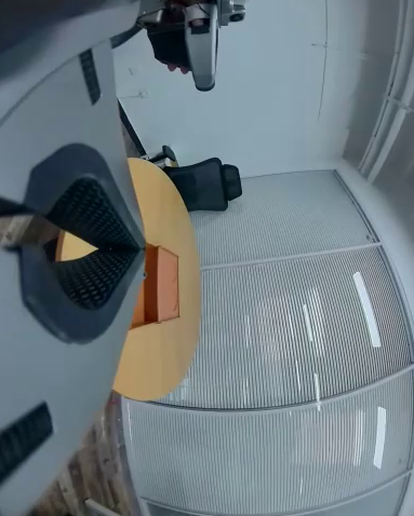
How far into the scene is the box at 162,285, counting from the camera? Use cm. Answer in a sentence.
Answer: The box at 162,285 appears at a camera distance of 51.9 centimetres.
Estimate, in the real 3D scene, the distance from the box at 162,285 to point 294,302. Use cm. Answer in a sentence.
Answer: The real-world distance between the box at 162,285 and point 294,302 is approximately 97.9 centimetres.
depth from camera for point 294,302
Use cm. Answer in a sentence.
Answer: Seen from the camera, point 294,302 lies at a depth of 106.6 centimetres.
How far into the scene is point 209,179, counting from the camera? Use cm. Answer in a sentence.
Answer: The camera's distance to point 209,179 comes out to 145.8 centimetres.
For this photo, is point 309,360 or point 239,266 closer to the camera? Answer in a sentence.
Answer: The nearer to the camera, of point 309,360 and point 239,266, is point 309,360.
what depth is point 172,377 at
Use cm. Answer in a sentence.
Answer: The distance between the lens and point 172,377 is 58.4 centimetres.
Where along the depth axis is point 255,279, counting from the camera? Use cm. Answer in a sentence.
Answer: In this image, the depth of point 255,279 is roughly 122.4 centimetres.
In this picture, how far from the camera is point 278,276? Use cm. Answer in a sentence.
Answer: In this image, the depth of point 278,276 is roughly 118.1 centimetres.
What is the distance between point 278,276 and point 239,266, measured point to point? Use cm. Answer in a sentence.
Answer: Point 239,266 lies at a distance from point 278,276 of about 32.2 centimetres.
